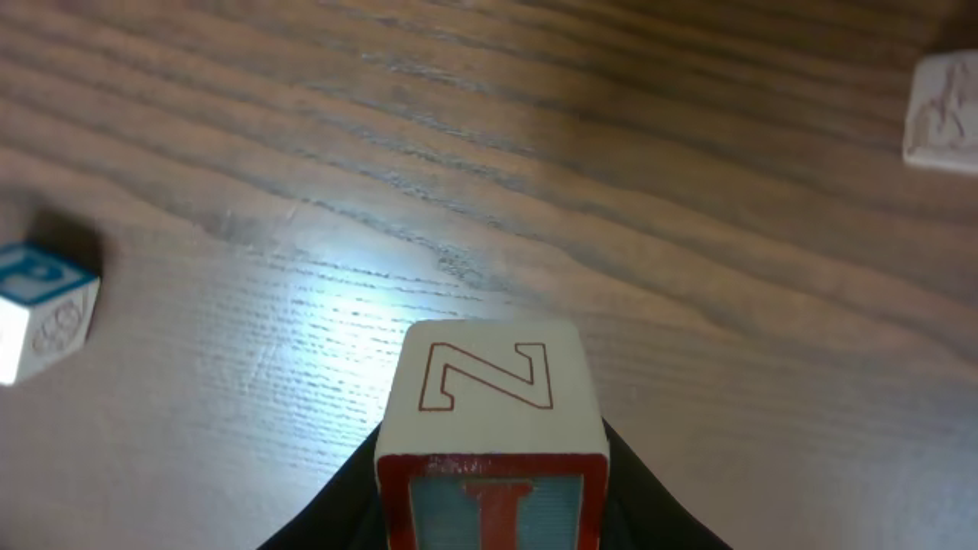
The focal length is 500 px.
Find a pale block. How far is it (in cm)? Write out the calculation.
Position in the image: (942, 113)
Edges: (940, 55), (940, 168)
Span in pixels = 168 - 55 = 113 px
Real span: about 3.0 cm
Depth = focal length * real span / span in pixels = 500 * 3.0 / 113 = 13.3 cm
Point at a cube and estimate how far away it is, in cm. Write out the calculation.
Position in the image: (491, 460)
Edges: (379, 435), (604, 435)
Span in pixels = 604 - 379 = 225 px
Real span: about 3.0 cm
Depth = focal length * real span / span in pixels = 500 * 3.0 / 225 = 6.7 cm
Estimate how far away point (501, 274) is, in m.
0.167
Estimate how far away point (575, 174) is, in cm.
15.6
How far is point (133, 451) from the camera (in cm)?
20.0
